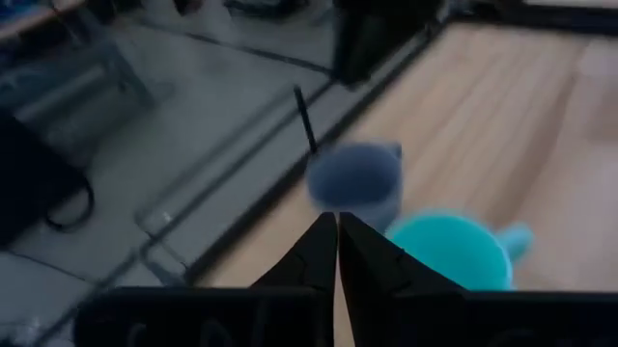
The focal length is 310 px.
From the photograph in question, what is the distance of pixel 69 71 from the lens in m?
2.342

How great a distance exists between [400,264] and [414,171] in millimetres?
396

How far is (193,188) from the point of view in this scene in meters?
1.736

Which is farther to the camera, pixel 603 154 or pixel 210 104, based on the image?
pixel 210 104

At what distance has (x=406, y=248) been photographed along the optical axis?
0.250m

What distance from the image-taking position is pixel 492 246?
0.749ft

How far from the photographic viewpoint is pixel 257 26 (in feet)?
10.374

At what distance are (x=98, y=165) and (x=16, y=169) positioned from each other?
0.476m

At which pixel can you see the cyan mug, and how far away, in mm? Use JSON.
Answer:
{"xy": [449, 252], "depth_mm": 253}

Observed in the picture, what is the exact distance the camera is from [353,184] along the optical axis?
0.325 metres

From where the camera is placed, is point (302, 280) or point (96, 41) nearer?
point (302, 280)

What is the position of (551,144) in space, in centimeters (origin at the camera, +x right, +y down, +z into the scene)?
(33.1, -4.4, 42.5)

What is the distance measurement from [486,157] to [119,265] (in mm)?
1633

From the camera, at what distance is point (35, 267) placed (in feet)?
5.183

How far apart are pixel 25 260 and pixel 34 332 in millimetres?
465

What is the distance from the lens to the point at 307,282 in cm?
6.0

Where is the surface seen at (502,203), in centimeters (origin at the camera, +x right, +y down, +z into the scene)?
(23.6, 3.4, 38.2)

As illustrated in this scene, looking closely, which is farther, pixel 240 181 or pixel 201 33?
pixel 201 33
